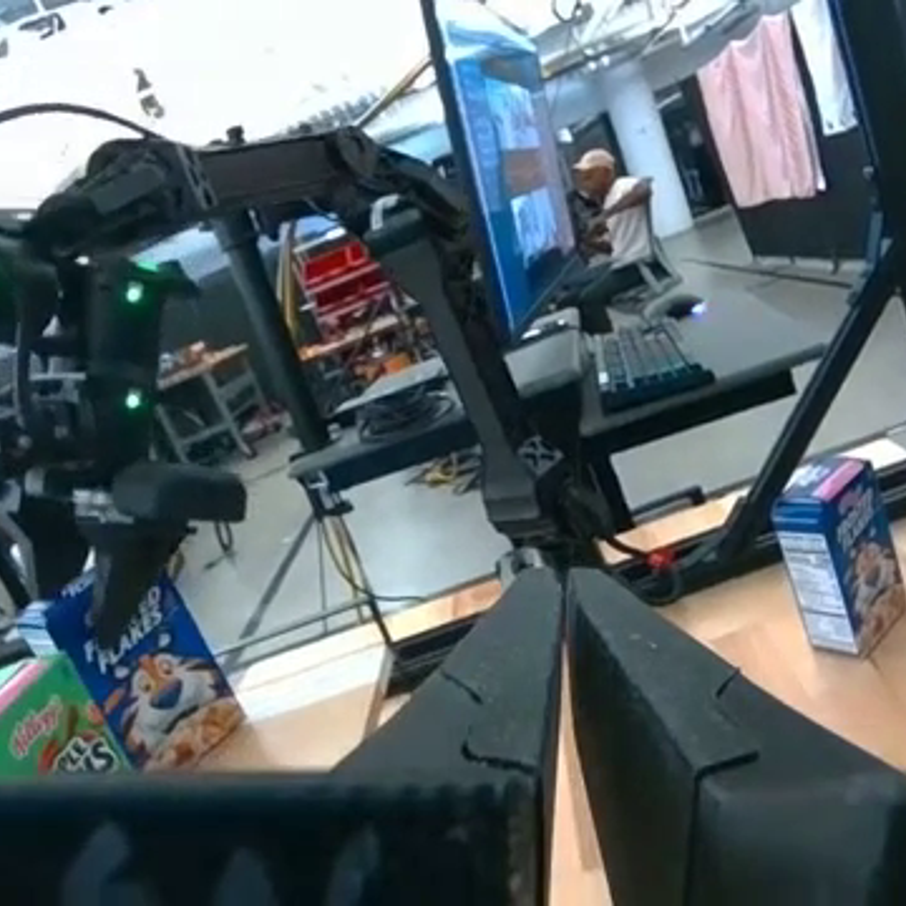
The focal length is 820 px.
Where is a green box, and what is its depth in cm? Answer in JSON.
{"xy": [23, 726], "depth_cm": 32.2}
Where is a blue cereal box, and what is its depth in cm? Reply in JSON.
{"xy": [829, 519], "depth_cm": 54.2}
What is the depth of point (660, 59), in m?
4.53
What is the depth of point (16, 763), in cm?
31.1
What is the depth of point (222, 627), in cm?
370.4
